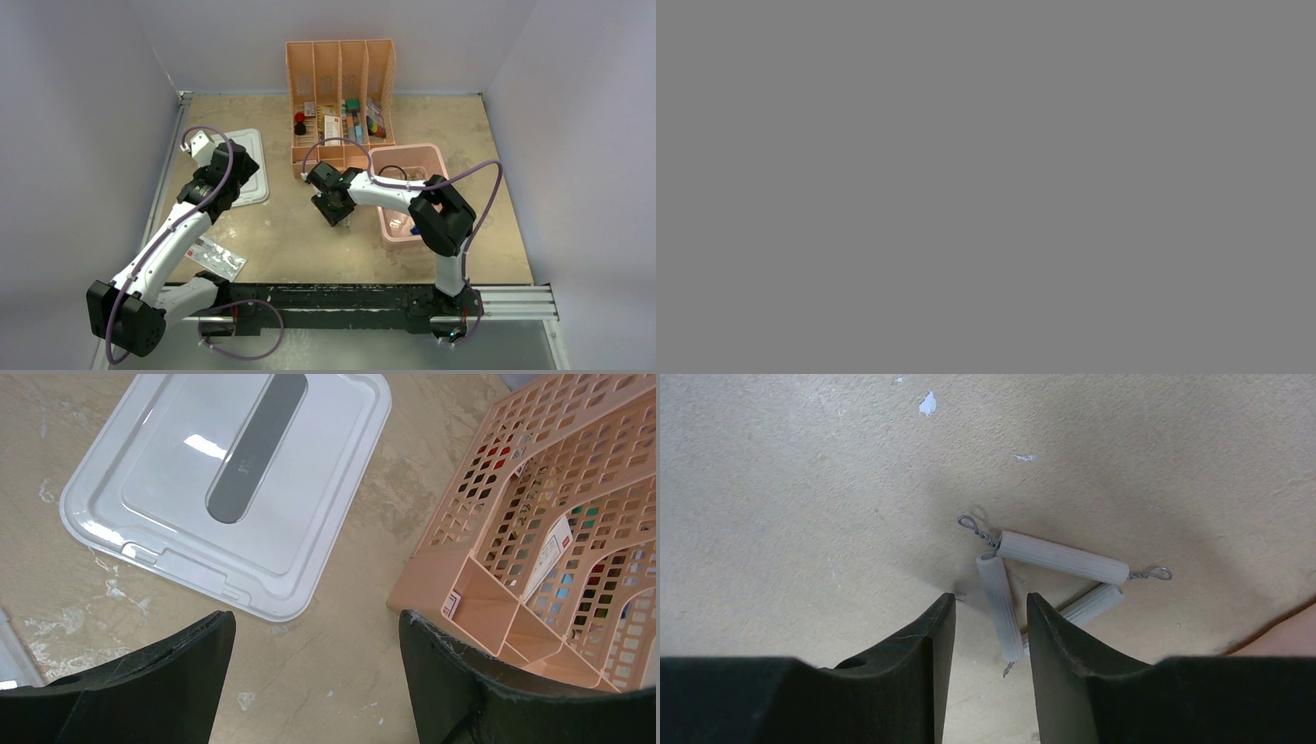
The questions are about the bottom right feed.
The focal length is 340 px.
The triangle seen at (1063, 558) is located 37 mm from the end effector's fingertips.
